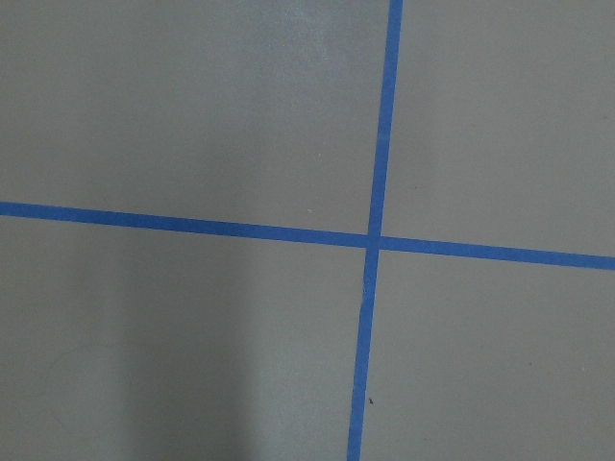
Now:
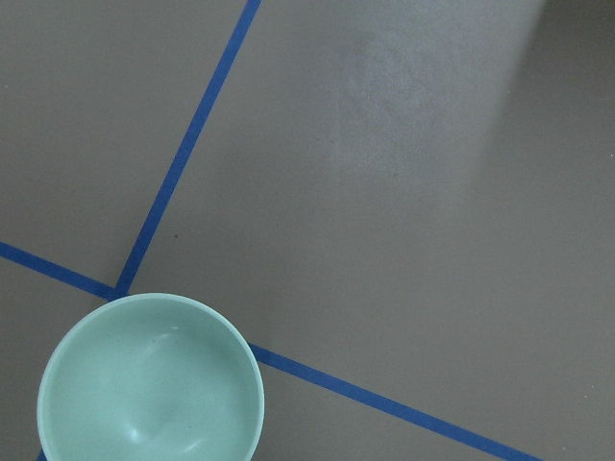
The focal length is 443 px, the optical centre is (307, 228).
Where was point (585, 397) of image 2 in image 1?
[319, 155]
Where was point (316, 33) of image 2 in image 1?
out of view
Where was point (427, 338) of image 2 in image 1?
[140, 143]
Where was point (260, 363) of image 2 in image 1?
out of view
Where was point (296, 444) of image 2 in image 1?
[39, 280]
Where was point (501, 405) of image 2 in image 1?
[234, 187]
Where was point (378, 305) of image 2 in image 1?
[81, 125]
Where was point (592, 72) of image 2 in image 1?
out of view
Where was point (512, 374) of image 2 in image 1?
[238, 153]
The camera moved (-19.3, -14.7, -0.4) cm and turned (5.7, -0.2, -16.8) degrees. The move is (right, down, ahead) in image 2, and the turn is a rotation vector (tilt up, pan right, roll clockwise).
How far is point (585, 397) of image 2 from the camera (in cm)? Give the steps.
Match in image 1: (319, 155)
Lens distortion: small
Corrected for the turn = (319, 155) rotated by (-5.7, 0.2, 16.8) degrees = (334, 206)
Shift in x = 334 - 585 = -251 px
Pixels from centre = 334 - 307 = 27 px
Depth = (focal length * move right - pixels from centre * move ahead) / shift = (443 * (-19.3) - 27 * (-0.4)) / (-251) = (-8549.9 - (-10.8)) / (-251) = -8539.1 / (-251) = 34.0 cm
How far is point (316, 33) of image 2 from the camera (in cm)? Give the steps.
Match in image 1: out of view, so can't triangulate
Depth by eye ~ 35.1 cm
